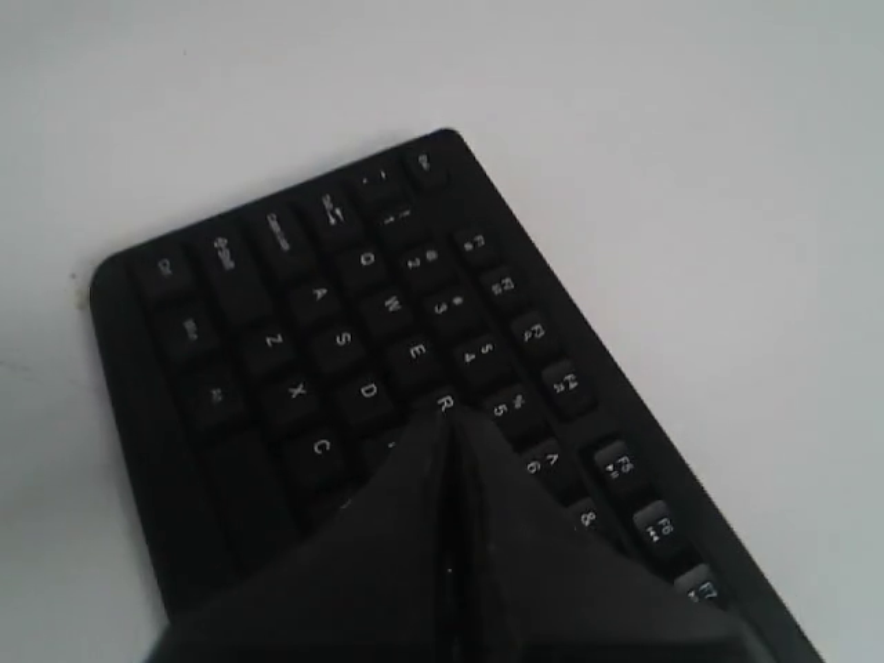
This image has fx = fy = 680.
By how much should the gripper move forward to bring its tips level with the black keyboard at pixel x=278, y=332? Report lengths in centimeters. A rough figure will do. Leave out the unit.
9
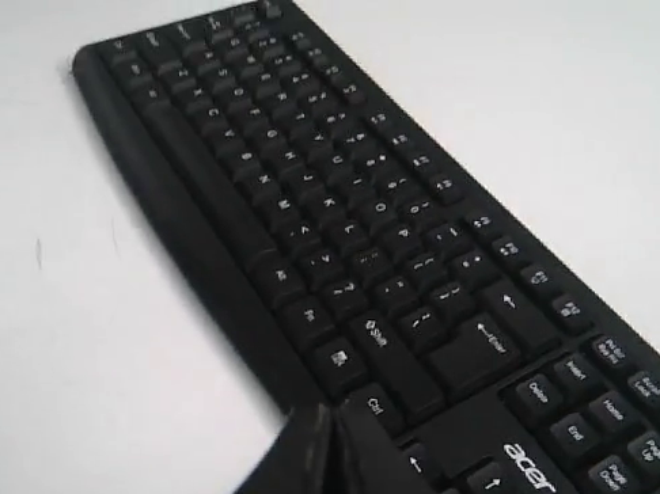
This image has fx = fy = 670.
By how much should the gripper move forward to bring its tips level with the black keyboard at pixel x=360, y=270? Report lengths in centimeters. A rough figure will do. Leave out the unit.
17
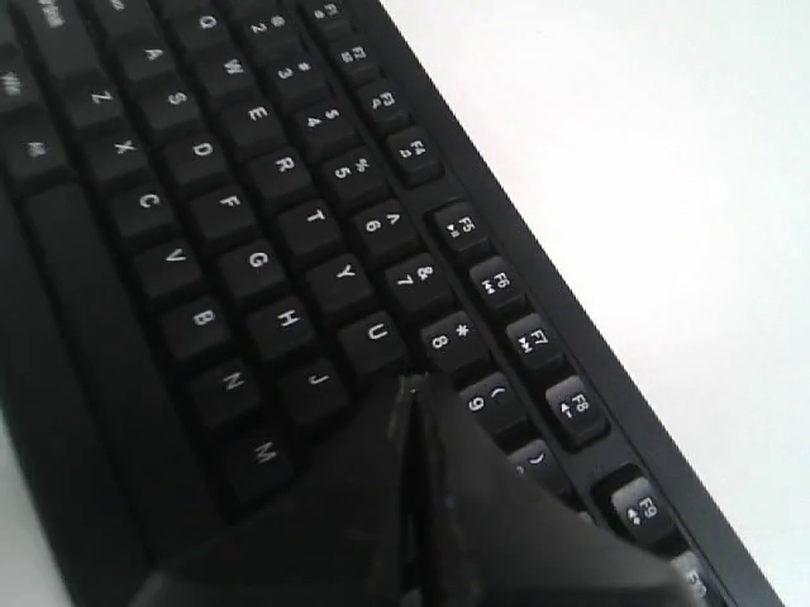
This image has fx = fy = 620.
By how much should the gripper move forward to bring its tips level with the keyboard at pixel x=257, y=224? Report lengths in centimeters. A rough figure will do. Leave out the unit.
7
